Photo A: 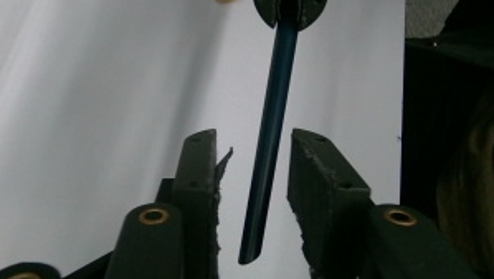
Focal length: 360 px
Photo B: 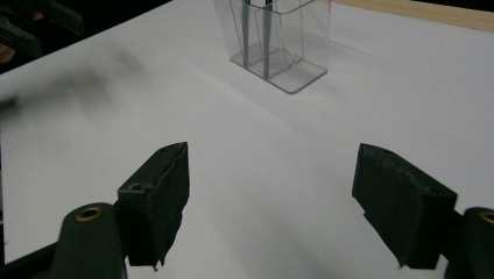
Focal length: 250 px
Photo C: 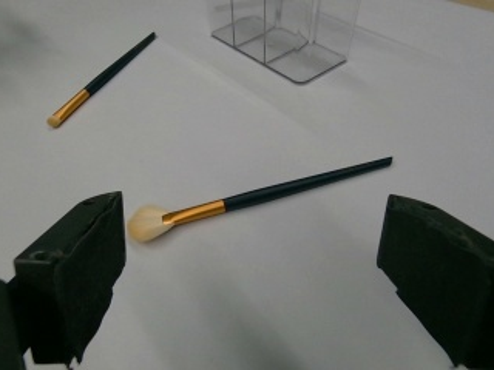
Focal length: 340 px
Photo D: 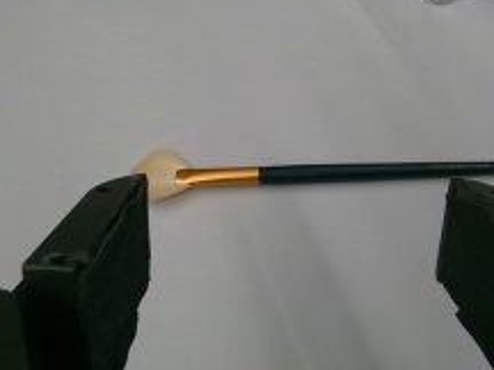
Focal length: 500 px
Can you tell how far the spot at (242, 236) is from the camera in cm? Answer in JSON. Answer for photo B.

{"estimate_cm": 17.9}

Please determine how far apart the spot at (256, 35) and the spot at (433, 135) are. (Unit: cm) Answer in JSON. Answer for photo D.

{"estimate_cm": 10.0}

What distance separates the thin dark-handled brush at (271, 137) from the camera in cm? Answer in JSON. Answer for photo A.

{"estimate_cm": 10.2}

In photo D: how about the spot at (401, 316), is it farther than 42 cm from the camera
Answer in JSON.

{"estimate": false}

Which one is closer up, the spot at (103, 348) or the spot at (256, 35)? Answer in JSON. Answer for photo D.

{"estimate": "spot at (103, 348)"}

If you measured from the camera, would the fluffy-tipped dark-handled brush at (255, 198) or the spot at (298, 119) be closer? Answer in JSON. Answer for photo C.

{"estimate": "fluffy-tipped dark-handled brush at (255, 198)"}

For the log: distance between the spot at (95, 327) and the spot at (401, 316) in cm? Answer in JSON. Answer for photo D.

{"estimate_cm": 14.0}

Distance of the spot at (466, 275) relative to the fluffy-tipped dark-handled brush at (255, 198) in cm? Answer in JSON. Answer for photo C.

{"estimate_cm": 12.9}

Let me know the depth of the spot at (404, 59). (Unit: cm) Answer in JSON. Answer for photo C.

{"estimate_cm": 28.4}

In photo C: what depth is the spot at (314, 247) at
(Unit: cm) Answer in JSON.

{"estimate_cm": 17.6}

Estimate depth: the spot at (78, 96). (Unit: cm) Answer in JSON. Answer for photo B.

{"estimate_cm": 37.5}

